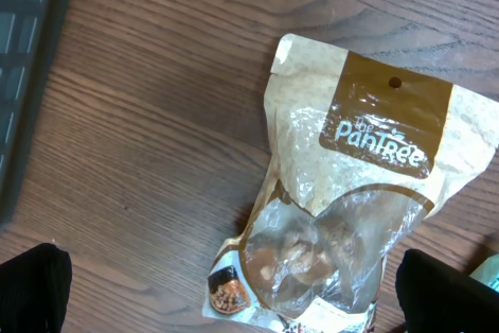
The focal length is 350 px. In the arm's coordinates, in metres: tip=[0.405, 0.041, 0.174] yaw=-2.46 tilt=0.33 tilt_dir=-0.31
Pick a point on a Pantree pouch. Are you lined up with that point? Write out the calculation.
Pantree pouch: pixel (385, 135)
Going straight down, the gripper lands at: (270, 152)
Gap right in the picture ≈ 0.072 m
Gap up in the picture ≈ 0.019 m
Picture right, in the arm's axes = (cos(yaw), sin(yaw)) = (cos(-2.46), sin(-2.46)) = (-0.777, -0.630)
Picture up, in the arm's axes = (-sin(yaw), cos(yaw)) = (0.630, -0.777)
Move = gap right × picture right + gap up × picture up = 0.072 × (-0.777, -0.630) + 0.019 × (0.630, -0.777) = (-0.044, -0.060) m
Goal = tip + move = (0.405, 0.041) + (-0.044, -0.060) = (0.361, -0.019) m
Length of the move = √((-0.044)² + (-0.060)²) = 0.074 m
Lined up (within 0.02 m)? 0.074 ≥ 0.02, so no
